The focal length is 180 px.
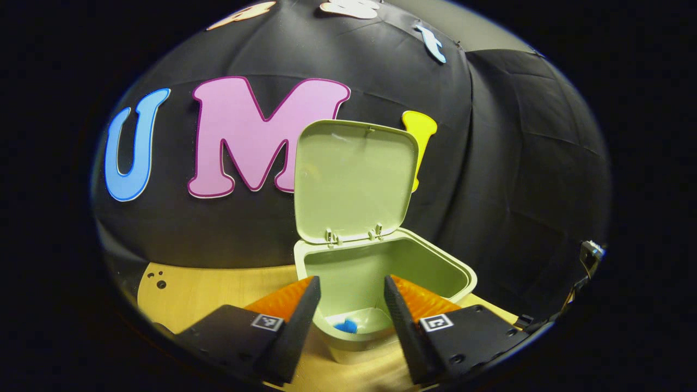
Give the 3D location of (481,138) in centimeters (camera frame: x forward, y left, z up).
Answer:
(49.2, -51.2, 27.4)

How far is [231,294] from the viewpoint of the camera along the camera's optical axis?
35.1 cm

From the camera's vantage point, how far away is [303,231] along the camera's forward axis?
0.234 m

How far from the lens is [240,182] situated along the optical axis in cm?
33.2

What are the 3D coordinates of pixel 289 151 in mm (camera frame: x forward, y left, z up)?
(345, 127, 120)

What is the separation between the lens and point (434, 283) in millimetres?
222

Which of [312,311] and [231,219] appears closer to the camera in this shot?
[312,311]

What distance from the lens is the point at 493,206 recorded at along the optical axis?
19.22 inches

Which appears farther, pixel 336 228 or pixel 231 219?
pixel 231 219

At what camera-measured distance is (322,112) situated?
334mm

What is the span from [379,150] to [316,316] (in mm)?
230

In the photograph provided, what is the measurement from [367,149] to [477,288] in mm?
802

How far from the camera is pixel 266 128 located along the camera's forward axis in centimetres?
30.1

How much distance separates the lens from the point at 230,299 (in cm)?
33.1

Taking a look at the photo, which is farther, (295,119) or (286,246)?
(286,246)

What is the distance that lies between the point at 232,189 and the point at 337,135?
28.5cm

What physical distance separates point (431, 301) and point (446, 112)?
24.92 inches
